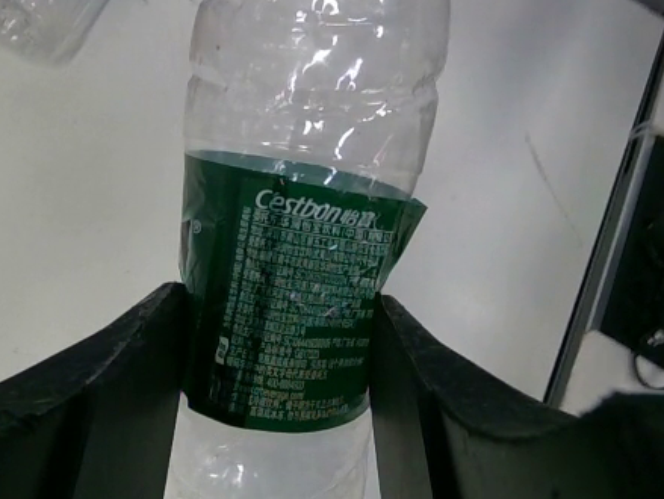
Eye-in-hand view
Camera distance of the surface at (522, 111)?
50.4 cm

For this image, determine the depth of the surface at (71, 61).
40.9 cm

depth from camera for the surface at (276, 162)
12.5 cm

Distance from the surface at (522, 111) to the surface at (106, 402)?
48.1 cm

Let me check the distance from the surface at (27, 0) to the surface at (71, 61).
5.7 cm

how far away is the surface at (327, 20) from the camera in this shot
13.5 cm

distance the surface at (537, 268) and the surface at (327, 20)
36.7 cm

